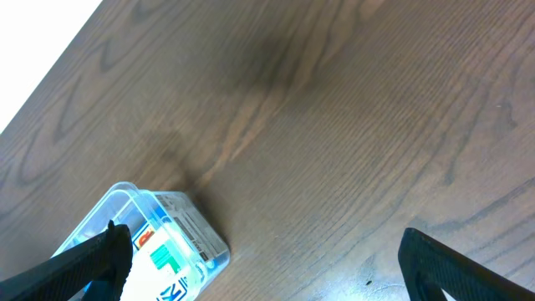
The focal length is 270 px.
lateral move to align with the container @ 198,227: left by 8 cm
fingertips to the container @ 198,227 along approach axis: 17 cm
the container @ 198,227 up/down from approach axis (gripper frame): down by 14 cm
